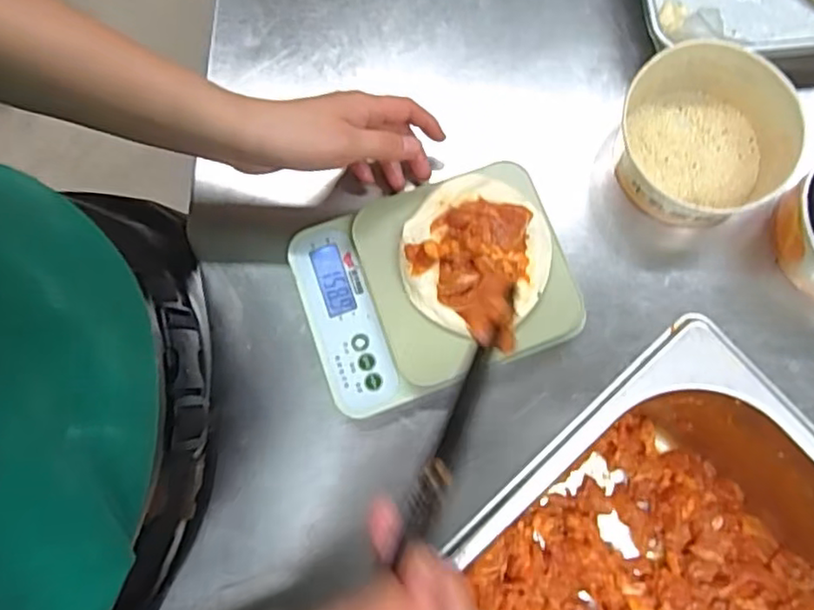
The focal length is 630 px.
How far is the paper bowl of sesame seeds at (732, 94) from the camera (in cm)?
49.0
